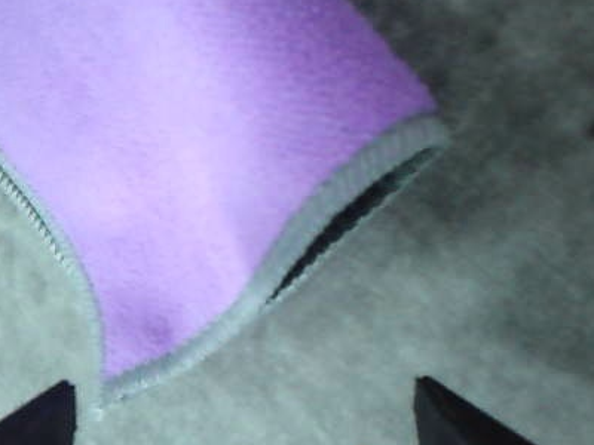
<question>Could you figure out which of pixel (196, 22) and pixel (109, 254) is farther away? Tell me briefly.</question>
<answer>It's pixel (109, 254).</answer>
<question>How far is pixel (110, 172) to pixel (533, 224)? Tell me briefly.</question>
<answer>Somewhere around 4 inches.</answer>
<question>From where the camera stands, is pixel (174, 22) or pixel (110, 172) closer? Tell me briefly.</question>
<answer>pixel (174, 22)</answer>
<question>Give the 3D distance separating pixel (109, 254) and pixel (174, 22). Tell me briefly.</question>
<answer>It's about 3 inches.</answer>
